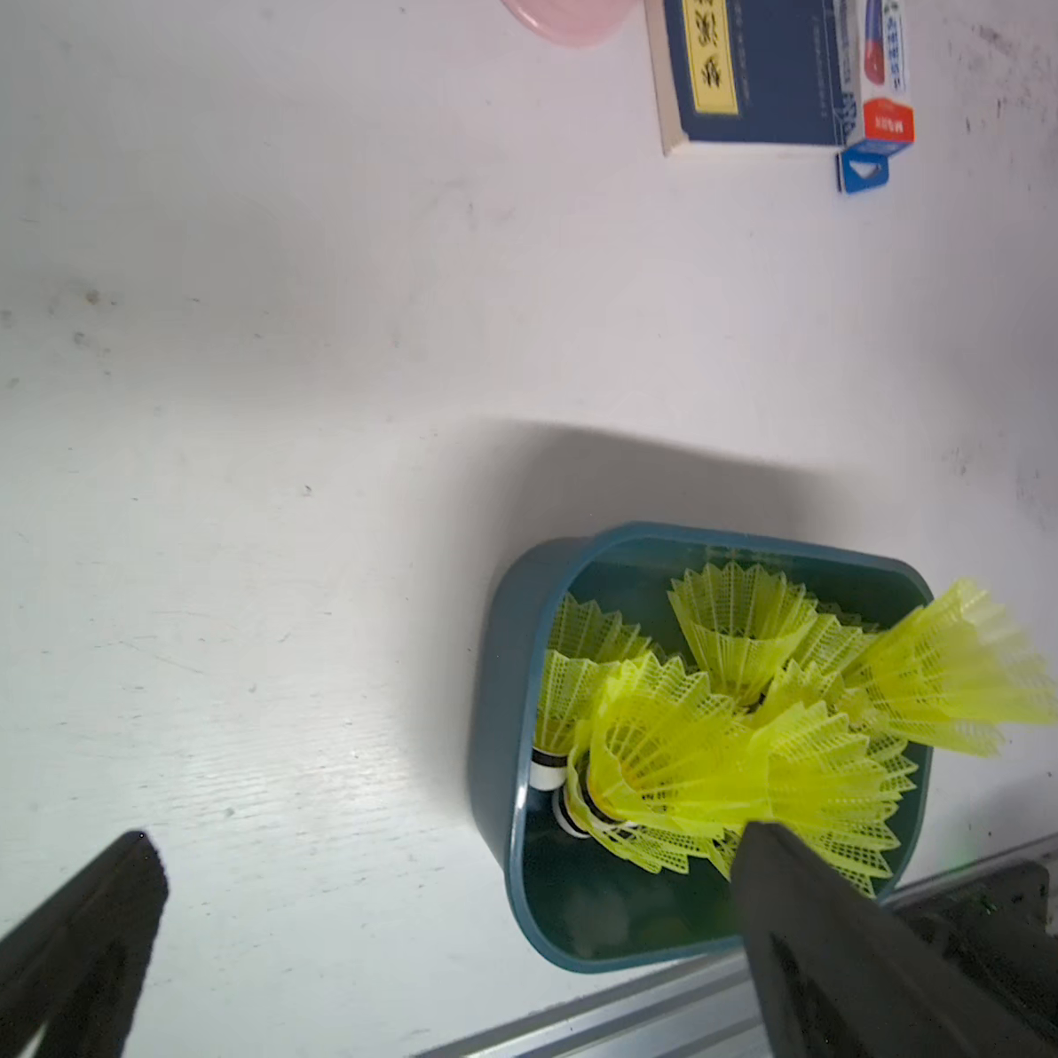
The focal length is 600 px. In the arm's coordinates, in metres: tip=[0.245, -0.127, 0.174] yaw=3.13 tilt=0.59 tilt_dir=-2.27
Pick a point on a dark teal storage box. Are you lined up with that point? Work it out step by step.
Dark teal storage box: pixel (604, 915)
Going straight down, the gripper lands at: (300, 641)
Error right in the image ≈ 0.118 m
Error up in the image ≈ -0.111 m
Image right, in the arm's axes = (cos(yaw), sin(yaw)) = (cos(3.13), sin(3.13)) = (-1.000, 0.012)
Image up, in the arm's axes = (-sin(yaw), cos(yaw)) = (-0.012, -1.000)
Move = error right × image right + error up × image up = 0.118 × (-1.000, 0.012) + (-0.111) × (-0.012, -1.000) = (-0.117, 0.112) m
Goal = tip + move = (0.245, -0.127) + (-0.117, 0.112) = (0.128, -0.015) m
Length of the move = √((-0.117)² + 0.112²) = 0.162 m
Lined up (within 0.02 m)? 0.162 ≥ 0.02, so no
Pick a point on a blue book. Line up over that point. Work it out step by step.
Blue book: pixel (741, 50)
Going straight down, the gripper lands at: (300, 641)
Error right in the image ≈ 0.218 m
Error up in the image ≈ 0.270 m
Image right, in the arm's axes = (cos(yaw), sin(yaw)) = (cos(3.13), sin(3.13)) = (-1.000, 0.012)
Image up, in the arm's axes = (-sin(yaw), cos(yaw)) = (-0.012, -1.000)
Move = error right × image right + error up × image up = 0.218 × (-1.000, 0.012) + 0.270 × (-0.012, -1.000) = (-0.221, -0.267) m
Goal = tip + move = (0.245, -0.127) + (-0.221, -0.267) = (0.024, -0.394) m
Length of the move = √((-0.221)² + (-0.267)²) = 0.347 m
Lined up before the move (within 0.02 m)? 0.347 ≥ 0.02, so no
